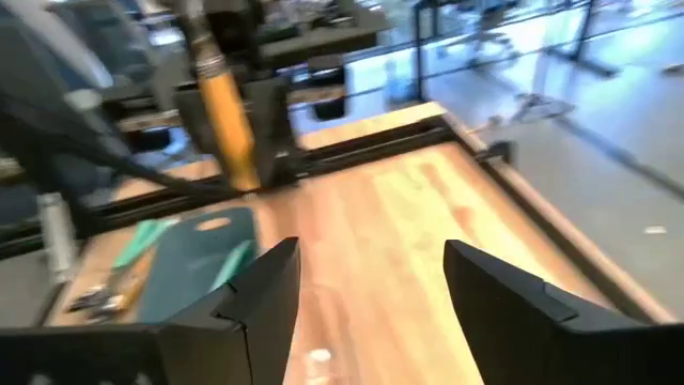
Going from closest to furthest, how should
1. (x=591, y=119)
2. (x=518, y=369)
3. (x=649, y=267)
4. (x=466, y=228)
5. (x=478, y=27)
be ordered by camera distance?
(x=518, y=369) < (x=466, y=228) < (x=649, y=267) < (x=591, y=119) < (x=478, y=27)

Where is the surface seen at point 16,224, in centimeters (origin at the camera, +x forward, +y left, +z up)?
(69.5, 67.5, -6.5)

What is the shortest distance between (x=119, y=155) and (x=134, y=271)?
0.649 feet

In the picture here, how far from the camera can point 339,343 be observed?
0.41m

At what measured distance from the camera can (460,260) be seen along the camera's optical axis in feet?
0.30

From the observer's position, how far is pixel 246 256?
0.53 m

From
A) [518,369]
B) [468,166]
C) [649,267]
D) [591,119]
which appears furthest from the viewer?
[591,119]

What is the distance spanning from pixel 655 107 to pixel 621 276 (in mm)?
2528

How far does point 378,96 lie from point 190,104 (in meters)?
2.74

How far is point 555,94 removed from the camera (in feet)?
8.33

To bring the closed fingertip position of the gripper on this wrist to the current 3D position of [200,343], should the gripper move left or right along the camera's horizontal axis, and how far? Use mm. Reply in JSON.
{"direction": "left", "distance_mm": 29}

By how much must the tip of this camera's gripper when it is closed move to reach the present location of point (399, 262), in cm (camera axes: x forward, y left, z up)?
(38.1, -6.1, -8.1)

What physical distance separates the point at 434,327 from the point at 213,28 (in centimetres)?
37.7

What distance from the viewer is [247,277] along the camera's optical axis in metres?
0.07

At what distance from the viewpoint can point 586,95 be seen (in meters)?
2.46

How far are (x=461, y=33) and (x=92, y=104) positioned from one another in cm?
325.8

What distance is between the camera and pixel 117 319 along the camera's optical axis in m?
0.49

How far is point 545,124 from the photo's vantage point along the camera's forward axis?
2.26 meters

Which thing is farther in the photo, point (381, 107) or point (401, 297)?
point (381, 107)

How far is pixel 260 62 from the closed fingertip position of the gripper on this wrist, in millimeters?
223

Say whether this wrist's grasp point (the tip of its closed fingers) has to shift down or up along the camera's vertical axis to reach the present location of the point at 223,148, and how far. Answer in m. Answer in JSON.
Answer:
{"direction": "up", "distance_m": 0.048}

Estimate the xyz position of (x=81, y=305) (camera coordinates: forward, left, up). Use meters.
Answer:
(0.498, 0.390, -0.165)

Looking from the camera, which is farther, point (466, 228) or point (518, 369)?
point (466, 228)

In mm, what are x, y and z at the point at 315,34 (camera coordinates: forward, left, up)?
(979, 94, 446)

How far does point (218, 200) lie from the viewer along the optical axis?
666 mm

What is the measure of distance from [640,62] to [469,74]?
126.7 cm

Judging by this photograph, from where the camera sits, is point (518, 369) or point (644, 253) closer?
point (518, 369)
